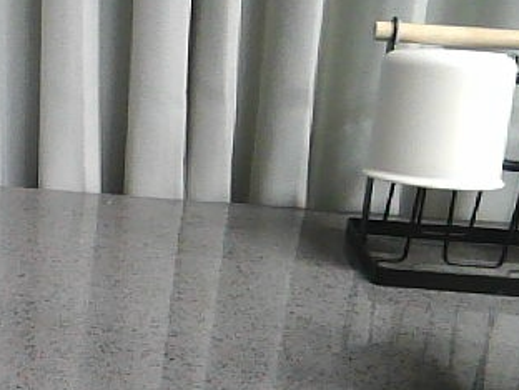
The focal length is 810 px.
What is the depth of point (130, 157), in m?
0.784
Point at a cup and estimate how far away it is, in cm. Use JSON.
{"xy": [444, 100], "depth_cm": 53.1}
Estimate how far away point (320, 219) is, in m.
0.753
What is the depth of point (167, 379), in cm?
42.7
